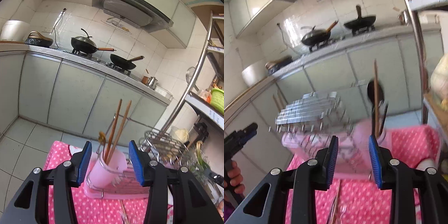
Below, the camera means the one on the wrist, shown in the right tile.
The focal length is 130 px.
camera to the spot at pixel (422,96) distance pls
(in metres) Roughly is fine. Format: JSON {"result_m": 0.46}
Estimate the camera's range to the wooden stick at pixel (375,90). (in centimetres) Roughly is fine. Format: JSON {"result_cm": 20}
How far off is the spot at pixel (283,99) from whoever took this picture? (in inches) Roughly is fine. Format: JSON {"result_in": 50}
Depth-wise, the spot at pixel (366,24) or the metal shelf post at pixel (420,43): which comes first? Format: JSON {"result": "metal shelf post at pixel (420,43)"}
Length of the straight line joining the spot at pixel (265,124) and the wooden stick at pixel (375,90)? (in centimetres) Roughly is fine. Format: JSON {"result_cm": 107}
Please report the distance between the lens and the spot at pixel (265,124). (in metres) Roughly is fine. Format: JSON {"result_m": 0.99}
